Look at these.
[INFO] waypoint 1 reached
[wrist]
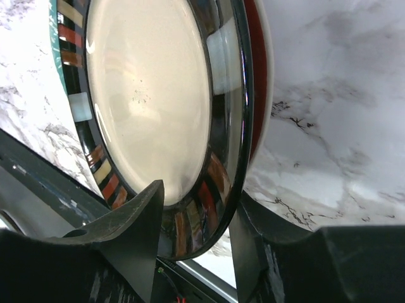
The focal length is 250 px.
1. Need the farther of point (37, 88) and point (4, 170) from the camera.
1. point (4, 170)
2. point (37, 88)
1.
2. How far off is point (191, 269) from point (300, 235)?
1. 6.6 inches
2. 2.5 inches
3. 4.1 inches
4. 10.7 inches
4.
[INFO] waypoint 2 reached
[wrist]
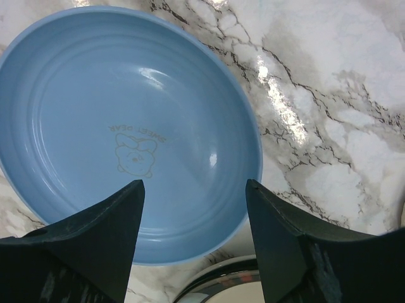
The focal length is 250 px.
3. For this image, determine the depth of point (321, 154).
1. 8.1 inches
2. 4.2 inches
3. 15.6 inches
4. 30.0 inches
1.
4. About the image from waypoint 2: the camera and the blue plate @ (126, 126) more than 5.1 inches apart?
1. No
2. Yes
2.
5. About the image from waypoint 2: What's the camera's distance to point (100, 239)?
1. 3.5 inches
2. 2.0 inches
1.
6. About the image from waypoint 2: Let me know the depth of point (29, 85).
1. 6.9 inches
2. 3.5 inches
1.
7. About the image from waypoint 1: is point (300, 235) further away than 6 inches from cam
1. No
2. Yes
1.
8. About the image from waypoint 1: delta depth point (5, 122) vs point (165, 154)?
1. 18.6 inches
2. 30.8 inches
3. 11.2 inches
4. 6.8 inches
3.
